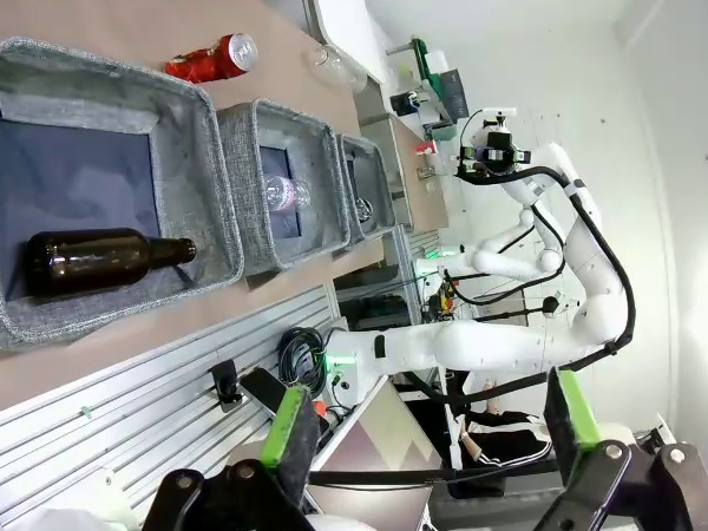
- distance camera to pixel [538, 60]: 3.40 m
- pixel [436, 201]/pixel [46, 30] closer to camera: Pixel [46, 30]
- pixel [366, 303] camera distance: 2.32 m
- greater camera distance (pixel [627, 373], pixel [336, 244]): Pixel [627, 373]
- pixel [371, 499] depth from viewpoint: 0.92 m
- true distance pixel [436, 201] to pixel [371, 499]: 1.93 m
